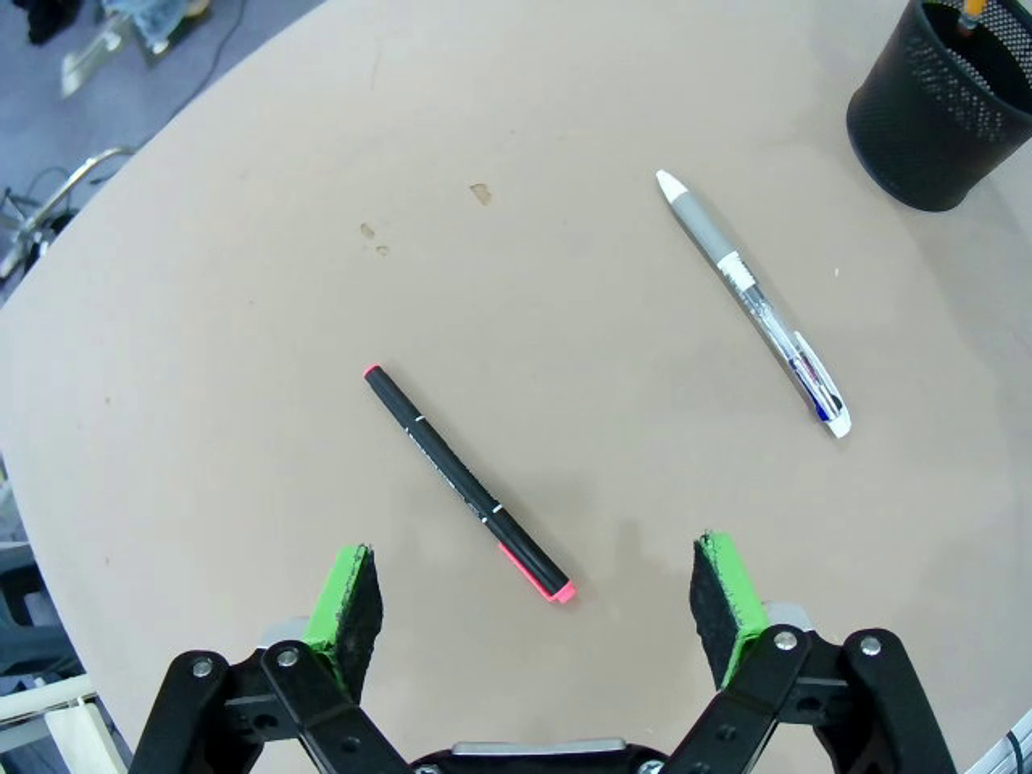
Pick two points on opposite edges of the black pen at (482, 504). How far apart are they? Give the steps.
True size ~ 13.2 cm
Endpoints: (365, 373), (567, 600)
Size in the image = sqrt((567 - 365)**2 + (600 - 373)**2) = 304 px
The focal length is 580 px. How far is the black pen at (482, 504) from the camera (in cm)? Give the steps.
Distance from the camera = focal length * true size / size in the image = 580 * 13.2 / 304 = 25.2 cm
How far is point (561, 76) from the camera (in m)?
0.267
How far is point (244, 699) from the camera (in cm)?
9.0
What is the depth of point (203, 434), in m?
0.274
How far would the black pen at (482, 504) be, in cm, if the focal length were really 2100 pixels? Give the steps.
Distance from the camera = focal length * true size / size in the image = 2100 * 13.2 / 304 = 91.2 cm
